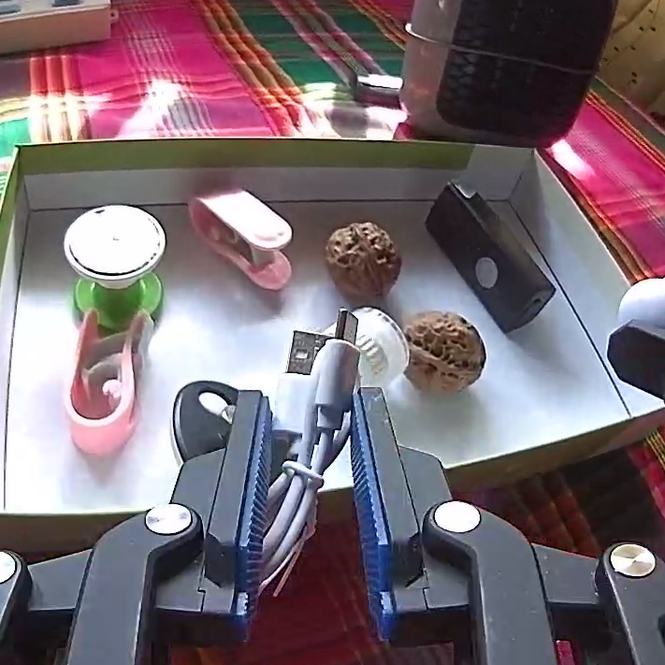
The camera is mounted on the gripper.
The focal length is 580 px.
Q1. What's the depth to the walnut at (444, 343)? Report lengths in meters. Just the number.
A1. 0.188

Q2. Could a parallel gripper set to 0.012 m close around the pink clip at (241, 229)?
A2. no

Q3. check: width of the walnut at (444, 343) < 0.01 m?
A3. no

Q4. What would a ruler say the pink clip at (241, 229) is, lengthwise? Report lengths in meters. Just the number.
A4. 0.044

